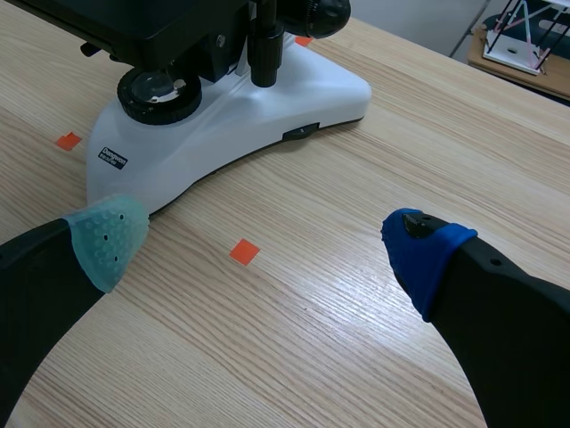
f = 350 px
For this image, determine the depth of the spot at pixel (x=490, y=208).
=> 35.1 centimetres
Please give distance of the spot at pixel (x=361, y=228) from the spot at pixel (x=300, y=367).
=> 13.3 centimetres
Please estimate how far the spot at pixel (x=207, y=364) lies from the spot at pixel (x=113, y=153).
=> 17.5 centimetres
